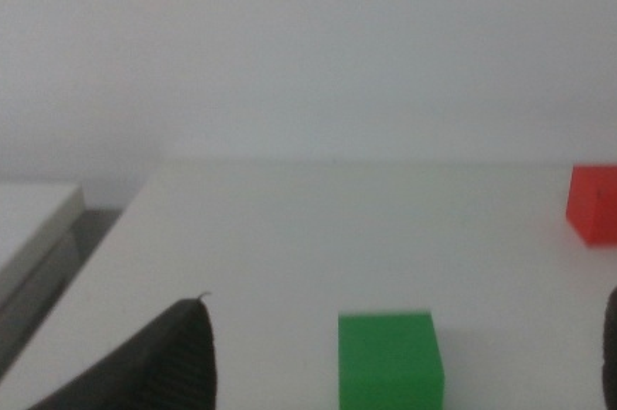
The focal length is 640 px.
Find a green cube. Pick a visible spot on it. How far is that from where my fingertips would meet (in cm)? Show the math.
Where the fingertips would meet: at (414, 332), depth: about 11.9 cm
Green cube: at (389, 368), depth: about 30.6 cm
Ahead = object depth - fingertip depth = 30.6 - 11.9 = 18.7 cm
Right of the fingertips: about -0.6 cm
Down from the fingertips: about 6.2 cm
Straight-line distance = sqrt(ahead^2 + right^2 + down^2) = sqrt(18.7^2 + (-0.6)^2 + 6.2^2) = 19.7 cm
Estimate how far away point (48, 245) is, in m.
0.52
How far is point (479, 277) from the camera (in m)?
0.46
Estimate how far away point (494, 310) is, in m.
0.42
